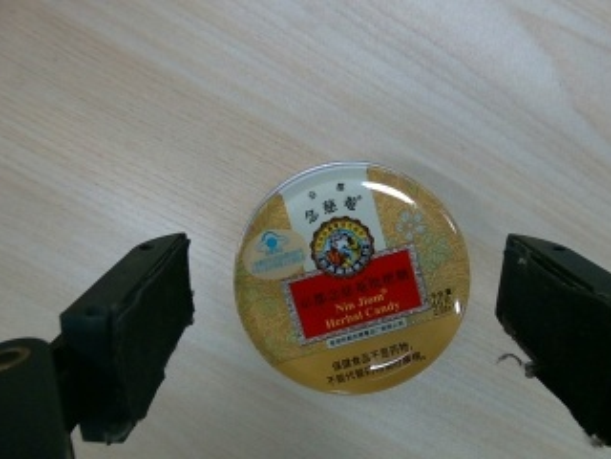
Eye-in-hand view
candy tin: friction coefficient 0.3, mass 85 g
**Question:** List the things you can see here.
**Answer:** A round candy tin, a light wooden surface and two black gripper fingers.

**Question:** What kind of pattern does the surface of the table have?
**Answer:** Light wood grain

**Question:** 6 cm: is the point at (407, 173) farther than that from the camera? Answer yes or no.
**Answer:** Yes

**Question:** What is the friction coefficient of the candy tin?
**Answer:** 0.3

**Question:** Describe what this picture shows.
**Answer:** A round gold tin of Nin Jiom Herbal Candy sits on a pale wood-grain surface between the two black fingers of a gripper.

